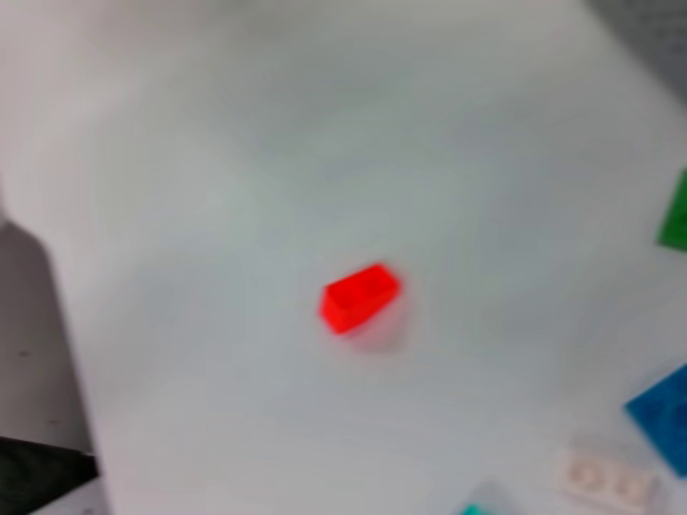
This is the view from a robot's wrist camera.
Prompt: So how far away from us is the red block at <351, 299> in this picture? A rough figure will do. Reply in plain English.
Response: It's roughly 28 cm from the lens.

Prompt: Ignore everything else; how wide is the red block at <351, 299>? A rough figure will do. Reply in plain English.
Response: roughly 2 cm

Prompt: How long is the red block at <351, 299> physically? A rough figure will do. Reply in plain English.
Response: Roughly 4 cm.

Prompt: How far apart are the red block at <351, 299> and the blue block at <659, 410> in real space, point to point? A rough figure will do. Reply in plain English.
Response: Close to 13 cm.

